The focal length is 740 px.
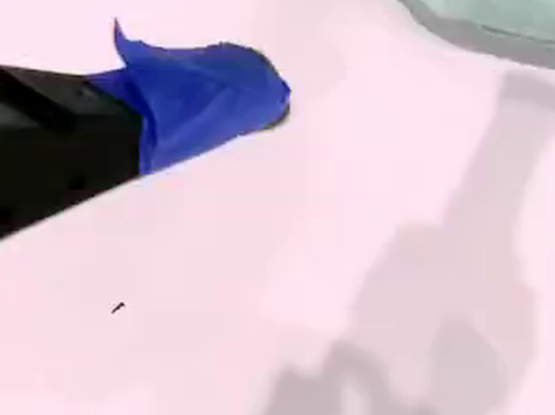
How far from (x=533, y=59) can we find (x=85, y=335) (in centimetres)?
14.4

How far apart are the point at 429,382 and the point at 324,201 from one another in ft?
0.157

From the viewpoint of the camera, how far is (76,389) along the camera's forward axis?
217 mm

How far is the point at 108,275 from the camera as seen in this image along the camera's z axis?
0.217 m

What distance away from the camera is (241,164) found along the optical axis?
0.194 meters

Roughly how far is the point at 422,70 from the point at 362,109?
0.017 m

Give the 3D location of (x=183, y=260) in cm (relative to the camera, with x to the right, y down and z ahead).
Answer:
(-2.5, 1.4, 20.1)

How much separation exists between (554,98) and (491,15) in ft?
0.070

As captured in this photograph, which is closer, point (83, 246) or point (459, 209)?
point (459, 209)

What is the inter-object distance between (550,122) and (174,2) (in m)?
0.121

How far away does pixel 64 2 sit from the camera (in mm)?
251

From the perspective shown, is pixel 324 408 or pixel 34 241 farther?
pixel 34 241

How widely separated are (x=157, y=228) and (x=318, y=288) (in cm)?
5.7

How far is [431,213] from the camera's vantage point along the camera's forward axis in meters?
0.159

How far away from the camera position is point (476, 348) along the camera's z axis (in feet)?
0.488

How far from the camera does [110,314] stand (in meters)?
0.213

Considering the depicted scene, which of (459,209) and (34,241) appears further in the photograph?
(34,241)

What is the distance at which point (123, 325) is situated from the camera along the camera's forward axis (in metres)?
0.210

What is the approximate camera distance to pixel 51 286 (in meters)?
0.231

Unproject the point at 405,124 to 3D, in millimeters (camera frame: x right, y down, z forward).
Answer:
(29, -19, 166)

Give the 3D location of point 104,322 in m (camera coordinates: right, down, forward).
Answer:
(-0.048, 0.032, 0.215)
